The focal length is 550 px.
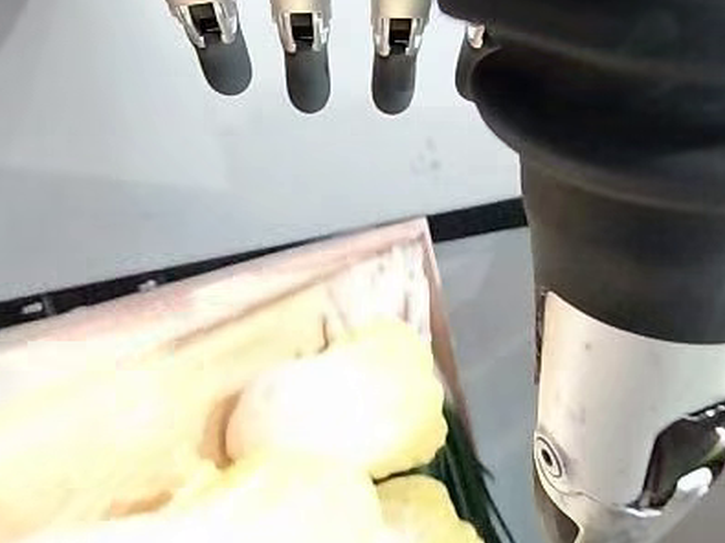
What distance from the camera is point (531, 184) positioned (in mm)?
84

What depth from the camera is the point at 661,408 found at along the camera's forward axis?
3.60 inches

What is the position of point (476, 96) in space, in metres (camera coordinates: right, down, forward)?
(0.016, -0.025, 0.077)

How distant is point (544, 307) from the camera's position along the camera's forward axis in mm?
98

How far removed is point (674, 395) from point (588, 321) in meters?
0.018

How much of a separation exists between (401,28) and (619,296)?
10.7 cm

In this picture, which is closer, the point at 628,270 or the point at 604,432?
the point at 628,270

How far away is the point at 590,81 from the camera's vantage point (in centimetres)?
6.2

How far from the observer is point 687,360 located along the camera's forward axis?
0.275 ft

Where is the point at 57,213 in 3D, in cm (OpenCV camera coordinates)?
(-13.2, -2.5, 24.3)

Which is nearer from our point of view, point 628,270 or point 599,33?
point 599,33

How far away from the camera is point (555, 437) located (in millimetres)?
109

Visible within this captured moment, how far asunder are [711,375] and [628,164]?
0.042 metres

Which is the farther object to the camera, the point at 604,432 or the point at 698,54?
the point at 604,432

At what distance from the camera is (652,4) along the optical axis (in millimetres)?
52

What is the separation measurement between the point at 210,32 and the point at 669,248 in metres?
0.129

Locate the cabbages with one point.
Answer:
[294,516]

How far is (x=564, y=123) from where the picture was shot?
66mm
